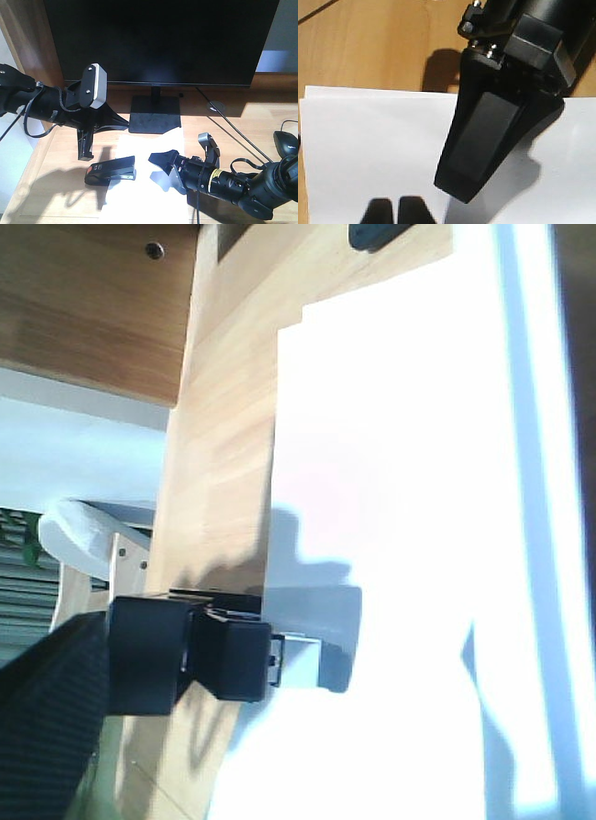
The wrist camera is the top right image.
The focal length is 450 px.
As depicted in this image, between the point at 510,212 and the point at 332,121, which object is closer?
the point at 510,212

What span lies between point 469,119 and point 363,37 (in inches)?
9.12

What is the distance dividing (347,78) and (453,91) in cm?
10.3

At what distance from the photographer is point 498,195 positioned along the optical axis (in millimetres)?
335

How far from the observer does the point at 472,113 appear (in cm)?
24.1

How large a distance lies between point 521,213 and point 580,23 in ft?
0.447

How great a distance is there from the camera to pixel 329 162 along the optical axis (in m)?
0.357

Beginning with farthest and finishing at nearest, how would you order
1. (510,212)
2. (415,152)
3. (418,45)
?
(418,45) → (415,152) → (510,212)

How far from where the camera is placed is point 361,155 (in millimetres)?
359

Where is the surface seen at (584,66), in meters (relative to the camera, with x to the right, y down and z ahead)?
(0.108, -0.036, 0.379)

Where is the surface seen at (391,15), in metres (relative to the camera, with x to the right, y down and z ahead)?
(-0.055, -0.095, 0.445)

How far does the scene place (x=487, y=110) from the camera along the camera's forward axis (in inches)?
9.44

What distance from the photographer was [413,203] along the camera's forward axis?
11.1cm

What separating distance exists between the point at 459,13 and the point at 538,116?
20.3 centimetres

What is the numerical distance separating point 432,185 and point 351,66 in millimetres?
150

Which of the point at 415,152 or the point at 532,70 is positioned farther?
the point at 415,152

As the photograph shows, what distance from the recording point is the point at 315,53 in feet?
1.441

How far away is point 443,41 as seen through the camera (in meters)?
0.417

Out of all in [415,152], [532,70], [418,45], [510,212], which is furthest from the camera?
[418,45]

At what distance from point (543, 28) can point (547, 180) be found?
144 millimetres

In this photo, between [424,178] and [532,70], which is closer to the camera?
[532,70]

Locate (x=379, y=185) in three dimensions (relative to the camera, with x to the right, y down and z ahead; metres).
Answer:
(-0.052, 0.057, 0.347)

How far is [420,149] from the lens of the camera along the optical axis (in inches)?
14.10
